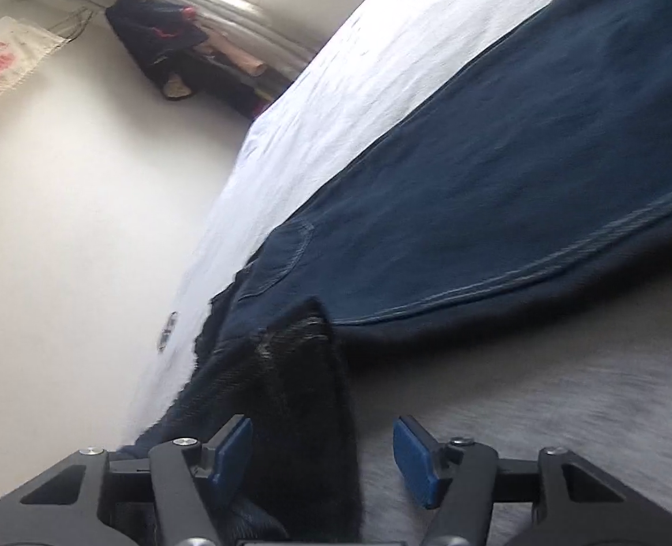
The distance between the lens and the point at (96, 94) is 198.5 centimetres.
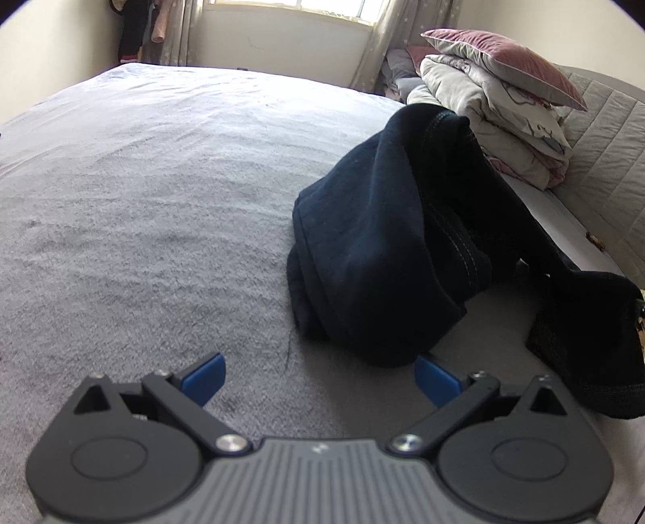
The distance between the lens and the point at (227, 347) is 19.0 centimetres.
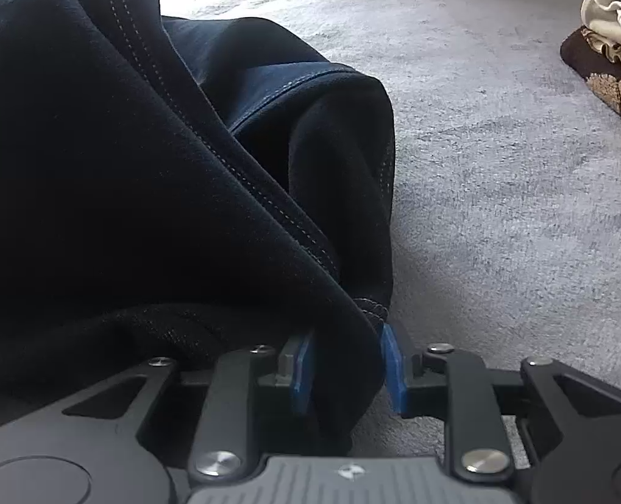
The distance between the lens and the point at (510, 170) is 25.4 centimetres.
